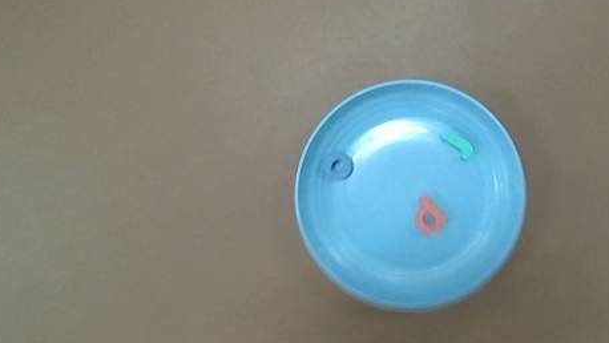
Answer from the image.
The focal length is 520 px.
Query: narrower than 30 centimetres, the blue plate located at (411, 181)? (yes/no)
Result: Yes
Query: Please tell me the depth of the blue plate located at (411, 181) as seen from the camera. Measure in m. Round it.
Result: 0.46 metres
